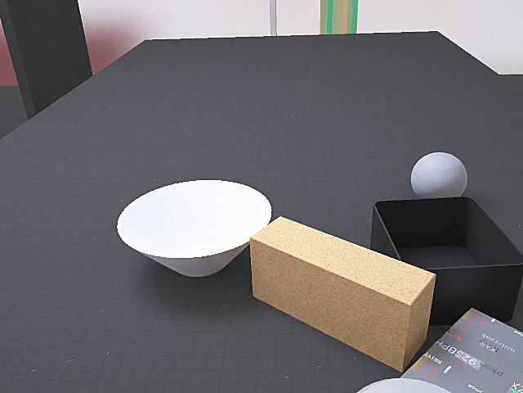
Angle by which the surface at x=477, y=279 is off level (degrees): 90 degrees
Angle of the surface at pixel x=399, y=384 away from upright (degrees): 90 degrees
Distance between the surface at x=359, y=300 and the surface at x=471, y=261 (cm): 19.0cm
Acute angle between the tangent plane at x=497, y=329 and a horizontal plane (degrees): 0 degrees
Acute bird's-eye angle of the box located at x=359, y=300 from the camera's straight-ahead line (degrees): 49 degrees
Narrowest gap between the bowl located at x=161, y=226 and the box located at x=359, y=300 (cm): 0.7cm
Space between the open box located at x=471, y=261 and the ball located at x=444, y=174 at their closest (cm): 6.7cm
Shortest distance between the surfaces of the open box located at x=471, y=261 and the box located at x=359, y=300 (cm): 0.3cm
